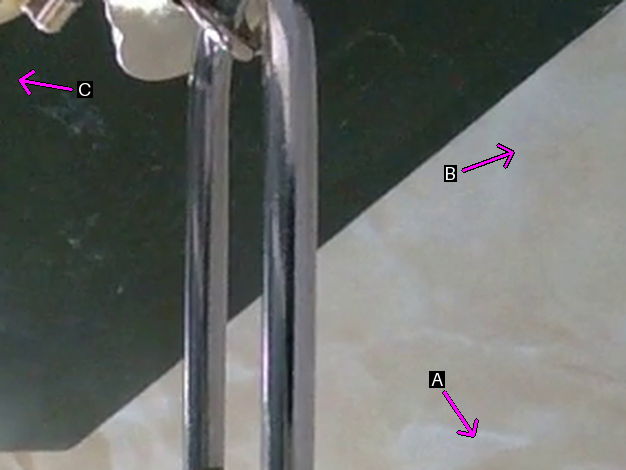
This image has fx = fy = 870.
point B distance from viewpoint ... 12.8 centimeters.
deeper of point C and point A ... Point A.
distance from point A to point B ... 4.1 centimeters.
